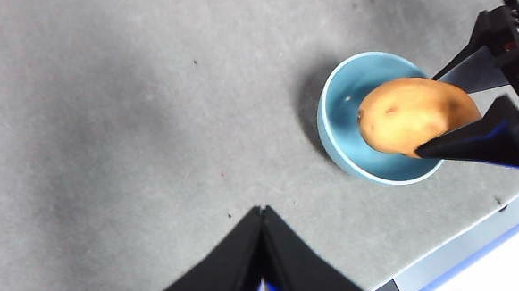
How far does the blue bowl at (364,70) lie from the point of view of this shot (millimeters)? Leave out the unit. 372
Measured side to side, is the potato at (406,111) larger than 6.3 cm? no
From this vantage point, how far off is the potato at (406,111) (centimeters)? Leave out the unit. 28.0
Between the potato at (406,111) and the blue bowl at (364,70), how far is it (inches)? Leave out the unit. 4.0
